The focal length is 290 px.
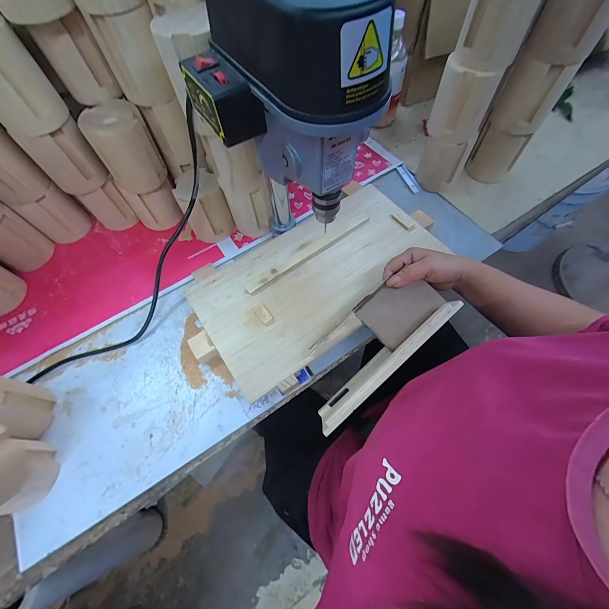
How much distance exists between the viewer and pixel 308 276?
1.528 feet

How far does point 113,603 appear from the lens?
0.845m

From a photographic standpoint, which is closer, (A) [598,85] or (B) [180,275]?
(B) [180,275]

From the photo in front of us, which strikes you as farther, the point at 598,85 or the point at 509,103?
the point at 598,85

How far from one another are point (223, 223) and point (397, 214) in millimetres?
307

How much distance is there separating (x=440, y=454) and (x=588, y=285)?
156.1cm

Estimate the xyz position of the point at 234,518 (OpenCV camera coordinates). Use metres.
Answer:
(-0.220, 0.677, 0.927)

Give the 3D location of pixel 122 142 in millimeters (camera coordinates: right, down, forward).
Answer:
(-250, -222, 403)

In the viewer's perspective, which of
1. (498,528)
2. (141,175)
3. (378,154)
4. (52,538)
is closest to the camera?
(498,528)

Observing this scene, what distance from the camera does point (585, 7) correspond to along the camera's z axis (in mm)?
382

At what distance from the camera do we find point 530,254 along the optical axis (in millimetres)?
1351

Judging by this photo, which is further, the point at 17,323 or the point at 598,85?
the point at 598,85

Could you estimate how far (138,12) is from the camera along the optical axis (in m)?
0.331

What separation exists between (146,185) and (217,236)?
0.440 ft

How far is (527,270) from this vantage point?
1.341 metres

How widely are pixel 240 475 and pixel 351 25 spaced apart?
1.097 m

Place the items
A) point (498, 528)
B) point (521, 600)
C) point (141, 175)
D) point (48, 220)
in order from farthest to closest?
point (48, 220) → point (141, 175) → point (498, 528) → point (521, 600)

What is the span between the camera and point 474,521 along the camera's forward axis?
155 mm

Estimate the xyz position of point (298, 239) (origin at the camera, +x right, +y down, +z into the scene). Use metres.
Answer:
(-0.011, -0.110, 0.501)

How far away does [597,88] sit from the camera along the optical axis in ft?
2.295

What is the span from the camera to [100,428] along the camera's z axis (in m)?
0.403

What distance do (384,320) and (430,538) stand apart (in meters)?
0.256

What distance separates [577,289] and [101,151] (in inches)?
67.65
